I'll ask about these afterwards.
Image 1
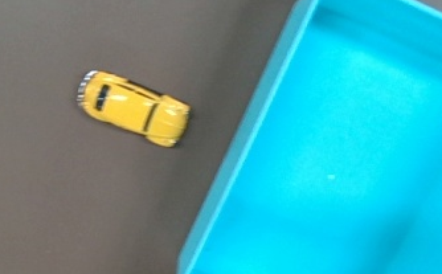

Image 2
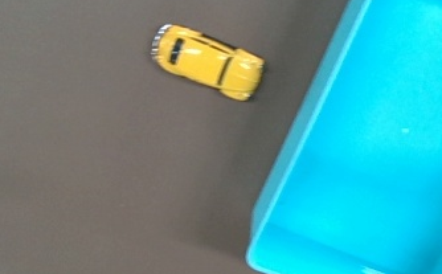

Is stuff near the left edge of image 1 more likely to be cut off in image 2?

no

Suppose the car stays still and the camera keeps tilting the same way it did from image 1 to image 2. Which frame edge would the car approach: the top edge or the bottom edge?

the top edge

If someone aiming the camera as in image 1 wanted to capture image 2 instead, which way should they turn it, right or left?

left

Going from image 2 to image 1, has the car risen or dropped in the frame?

dropped

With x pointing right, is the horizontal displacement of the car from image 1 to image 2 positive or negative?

positive

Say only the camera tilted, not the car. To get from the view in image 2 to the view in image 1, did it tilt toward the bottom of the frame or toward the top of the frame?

toward the top of the frame

